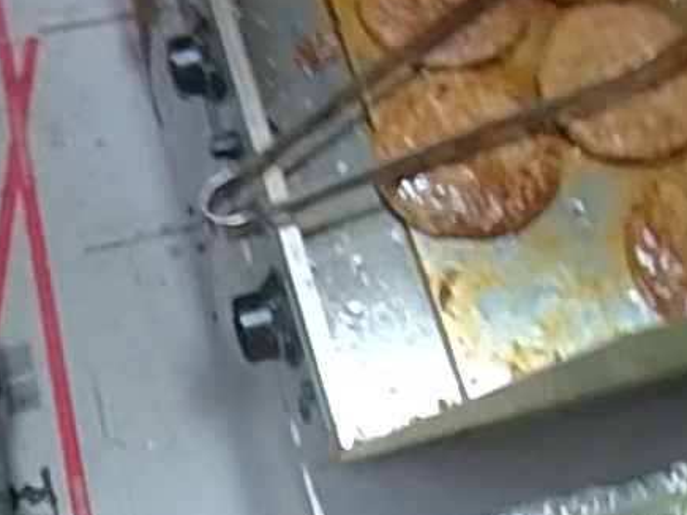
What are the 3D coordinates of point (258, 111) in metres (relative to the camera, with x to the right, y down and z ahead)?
(-0.045, -0.077, 0.539)

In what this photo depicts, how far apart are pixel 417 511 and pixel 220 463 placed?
782 mm

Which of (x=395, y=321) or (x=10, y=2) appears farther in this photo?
(x=10, y=2)

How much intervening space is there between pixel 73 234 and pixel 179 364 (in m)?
0.253

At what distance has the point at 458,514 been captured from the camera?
0.607m

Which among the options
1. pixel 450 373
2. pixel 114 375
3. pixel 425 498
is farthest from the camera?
pixel 114 375

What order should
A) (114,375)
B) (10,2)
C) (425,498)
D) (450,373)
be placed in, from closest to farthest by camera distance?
1. (450,373)
2. (425,498)
3. (114,375)
4. (10,2)

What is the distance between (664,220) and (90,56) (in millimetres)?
1180

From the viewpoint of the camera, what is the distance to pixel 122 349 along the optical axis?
140.6 centimetres

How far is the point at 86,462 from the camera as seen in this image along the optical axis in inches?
53.59

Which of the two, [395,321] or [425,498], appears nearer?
[395,321]

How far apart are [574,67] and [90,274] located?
1.022 m

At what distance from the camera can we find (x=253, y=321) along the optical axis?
0.563 m

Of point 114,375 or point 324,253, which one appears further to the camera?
point 114,375

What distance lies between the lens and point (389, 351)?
0.513m

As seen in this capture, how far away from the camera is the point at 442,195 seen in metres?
0.516

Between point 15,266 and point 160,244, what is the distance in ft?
0.676

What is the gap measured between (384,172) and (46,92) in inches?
44.45

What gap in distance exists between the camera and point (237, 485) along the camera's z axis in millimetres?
1341

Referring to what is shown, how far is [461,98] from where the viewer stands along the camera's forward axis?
0.545 m

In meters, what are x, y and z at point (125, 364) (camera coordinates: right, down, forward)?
(-0.296, 0.145, 1.399)

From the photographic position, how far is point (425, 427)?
0.469 metres

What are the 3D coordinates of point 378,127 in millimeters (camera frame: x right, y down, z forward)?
(18, -69, 543)
